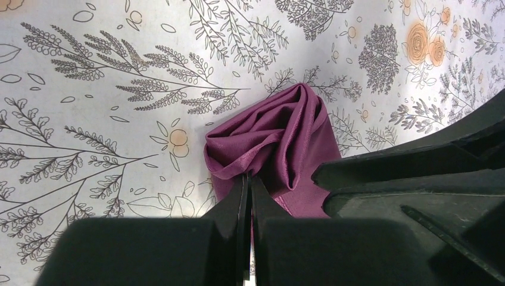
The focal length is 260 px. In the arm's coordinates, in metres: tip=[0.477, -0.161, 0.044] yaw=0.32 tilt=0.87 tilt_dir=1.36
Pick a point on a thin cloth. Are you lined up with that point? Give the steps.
Thin cloth: pixel (274, 142)
Going straight down, the gripper lands at: (228, 167)
Gap right in the image ≈ 0.015 m
Gap up in the image ≈ 0.020 m
Image right, in the arm's axes = (cos(yaw), sin(yaw)) = (cos(0.32), sin(0.32)) = (0.949, 0.315)
Image up, in the arm's axes = (-sin(yaw), cos(yaw)) = (-0.315, 0.949)
Move = gap right × image right + gap up × image up = 0.015 × (0.949, 0.315) + 0.020 × (-0.315, 0.949) = (0.008, 0.024) m
Goal = tip + move = (0.477, -0.161) + (0.008, 0.024) = (0.485, -0.137) m
Distance to move = √(0.008² + 0.024²) = 0.025 m
Lined up (within 0.02 m)? 0.025 ≥ 0.02, so no
